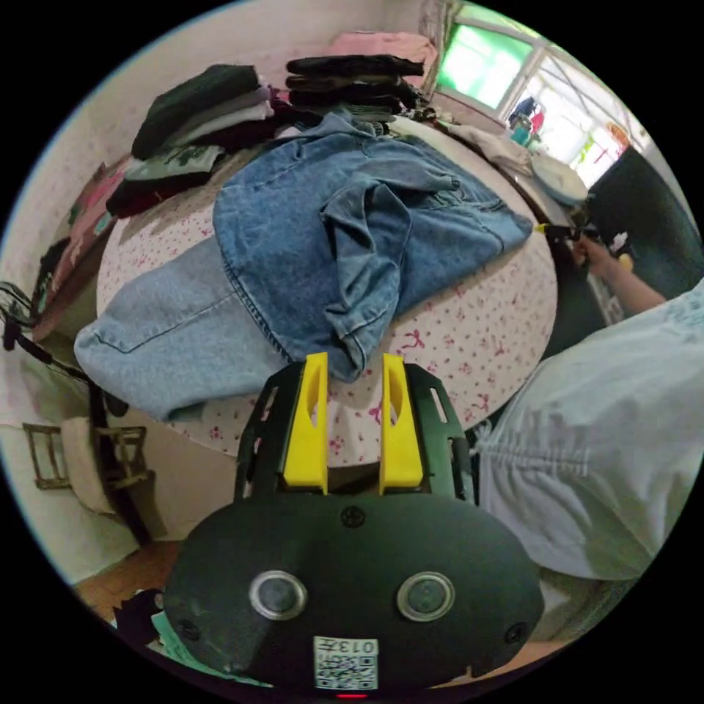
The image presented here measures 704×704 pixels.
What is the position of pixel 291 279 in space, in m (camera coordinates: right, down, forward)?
(-0.077, -0.096, 0.234)

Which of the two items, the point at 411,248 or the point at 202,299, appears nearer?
the point at 202,299

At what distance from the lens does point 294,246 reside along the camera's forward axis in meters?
0.240

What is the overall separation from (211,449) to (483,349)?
37.7cm

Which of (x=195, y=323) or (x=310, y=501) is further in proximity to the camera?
(x=195, y=323)

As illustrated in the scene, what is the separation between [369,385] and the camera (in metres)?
0.229

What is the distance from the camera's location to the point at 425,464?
0.210 feet

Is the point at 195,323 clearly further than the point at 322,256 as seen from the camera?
No

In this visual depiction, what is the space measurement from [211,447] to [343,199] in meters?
0.366

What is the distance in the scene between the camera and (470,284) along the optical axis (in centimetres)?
28.1

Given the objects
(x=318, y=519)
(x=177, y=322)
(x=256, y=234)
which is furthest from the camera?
(x=256, y=234)

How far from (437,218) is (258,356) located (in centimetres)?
36.0

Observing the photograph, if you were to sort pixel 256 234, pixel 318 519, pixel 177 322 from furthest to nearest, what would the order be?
pixel 256 234, pixel 177 322, pixel 318 519

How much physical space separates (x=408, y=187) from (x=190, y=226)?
1.250 feet

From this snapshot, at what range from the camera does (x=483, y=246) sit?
10.60 inches

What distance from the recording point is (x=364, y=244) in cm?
23.9

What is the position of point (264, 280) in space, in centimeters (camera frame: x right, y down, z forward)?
(-10.9, -9.3, 22.6)

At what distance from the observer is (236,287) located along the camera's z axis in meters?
0.222

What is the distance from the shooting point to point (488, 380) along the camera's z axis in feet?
0.811

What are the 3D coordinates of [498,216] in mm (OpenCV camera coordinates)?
(335, -327, 340)

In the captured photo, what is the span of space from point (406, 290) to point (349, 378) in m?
0.132

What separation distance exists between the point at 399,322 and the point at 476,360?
0.394 ft

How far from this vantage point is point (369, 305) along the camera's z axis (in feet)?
0.729
